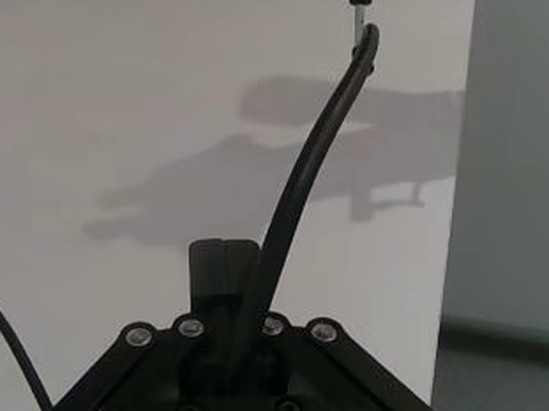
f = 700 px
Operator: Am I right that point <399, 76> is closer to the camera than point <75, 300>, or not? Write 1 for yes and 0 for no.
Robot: 0
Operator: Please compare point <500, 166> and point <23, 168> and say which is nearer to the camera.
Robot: Of point <500, 166> and point <23, 168>, the camera is closer to point <23, 168>.
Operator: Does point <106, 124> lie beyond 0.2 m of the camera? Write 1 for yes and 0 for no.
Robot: 1
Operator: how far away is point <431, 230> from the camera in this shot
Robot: Point <431, 230> sits 0.404 m from the camera.
